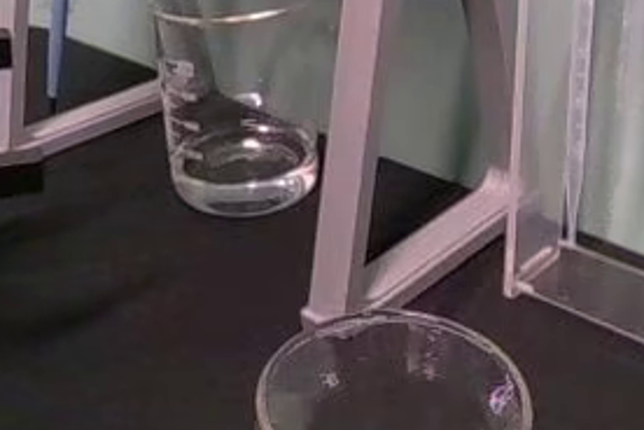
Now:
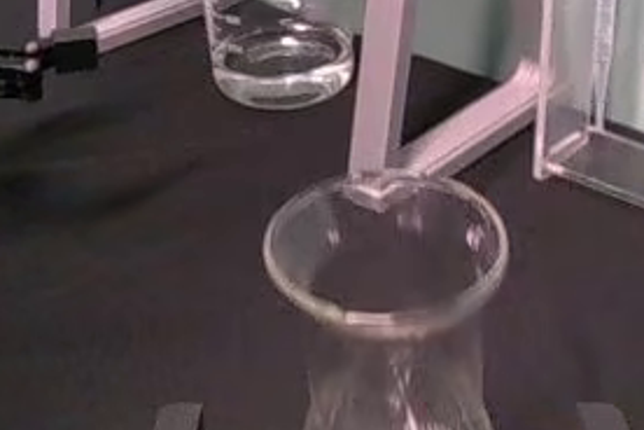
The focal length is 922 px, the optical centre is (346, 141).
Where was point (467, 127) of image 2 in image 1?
[436, 240]
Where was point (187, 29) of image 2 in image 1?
[146, 125]
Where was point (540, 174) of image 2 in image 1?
[510, 292]
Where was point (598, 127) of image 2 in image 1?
[570, 242]
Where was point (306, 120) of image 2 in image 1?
[268, 231]
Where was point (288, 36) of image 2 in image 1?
[250, 138]
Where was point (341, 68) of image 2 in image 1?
[305, 172]
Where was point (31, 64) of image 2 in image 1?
out of view
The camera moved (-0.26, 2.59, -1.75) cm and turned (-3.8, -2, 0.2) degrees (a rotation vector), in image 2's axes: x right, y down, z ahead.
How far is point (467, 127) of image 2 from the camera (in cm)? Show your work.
In image 1: (436, 240)
Lens distortion: small
With the camera's turn undone = (436, 240) rotated by (3.8, 2, -0.2) degrees = (468, 178)
Parallax in y = 178 - 127 = 51 px
Pixels from centre = 178 - 141 = 37 px
Depth = (focal length * move down - pixels from centre * move ahead) / parallax = (922 * 2.59 - 37 * (-1.75)) / 51 = (2387.98 - (-64.75)) / 51 = 2452.73 / 51 = 48.1 cm
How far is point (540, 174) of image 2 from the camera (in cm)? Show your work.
In image 1: (510, 292)
Lens distortion: small
With the camera's turn undone = (510, 292) rotated by (3.8, 2, -0.2) degrees = (542, 230)
Parallax in y = 230 - 174 = 56 px
Pixels from centre = 230 - 141 = 89 px
Depth = (focal length * move down - pixels from centre * move ahead) / parallax = (922 * 2.59 - 89 * (-1.75)) / 56 = (2387.98 - (-155.75)) / 56 = 2543.73 / 56 = 45.4 cm
